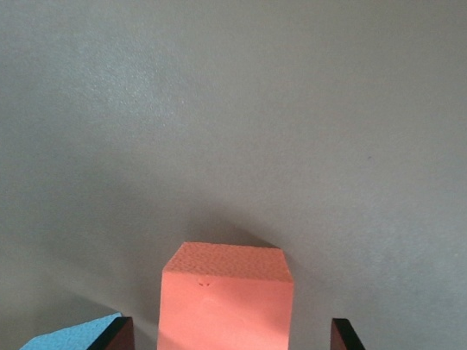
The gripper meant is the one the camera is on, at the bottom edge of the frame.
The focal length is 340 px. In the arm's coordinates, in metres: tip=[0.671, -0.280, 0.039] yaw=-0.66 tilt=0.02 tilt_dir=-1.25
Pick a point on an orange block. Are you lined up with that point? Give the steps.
Orange block: at (224, 333)
Where the gripper would land: (232, 336)
Error right in the image ≈ -0.003 m
Error up in the image ≈ 0.008 m
Image right, in the arm's axes = (cos(yaw), sin(yaw)) = (cos(-0.66), sin(-0.66)) = (0.790, -0.613)
Image up, in the arm's axes = (-sin(yaw), cos(yaw)) = (0.613, 0.790)
Move = error right · image right + error up · image up = -0.003 · (0.790, -0.613) + 0.008 · (0.613, 0.790) = (0.003, 0.008) m
Target = tip + move = (0.671, -0.280) + (0.003, 0.008) = (0.674, -0.272) m
Distance to move = √(0.003² + 0.008²) = 0.009 m
Lined up (within 0.02 m)? 0.009 < 0.02, so yes
